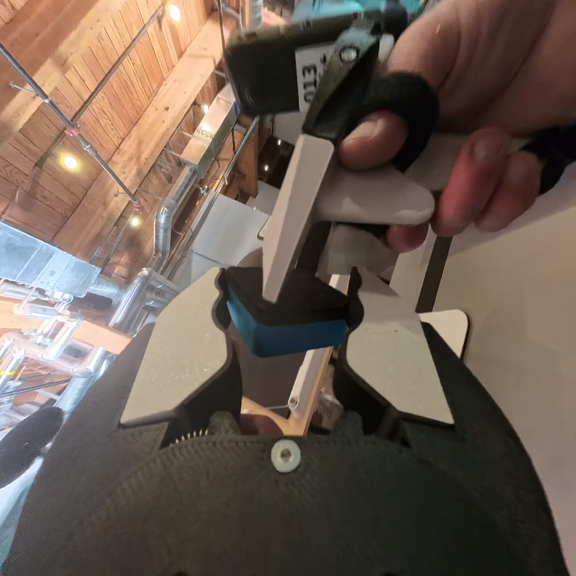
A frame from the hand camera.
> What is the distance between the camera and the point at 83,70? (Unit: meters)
The point at 83,70 is at a depth of 2.242 m.
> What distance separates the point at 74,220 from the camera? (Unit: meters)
The z-distance from the camera to the point at 74,220 is 2.697 m.
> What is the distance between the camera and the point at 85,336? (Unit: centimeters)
Seen from the camera, the point at 85,336 lies at a depth of 241.3 cm.
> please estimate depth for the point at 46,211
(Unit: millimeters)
The point at 46,211 appears at a camera distance of 2465 mm.
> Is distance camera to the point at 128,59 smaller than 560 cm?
yes
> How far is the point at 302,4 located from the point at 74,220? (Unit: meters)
The Euclidean distance from the point at 302,4 to the point at 74,220 measures 4.641 m.
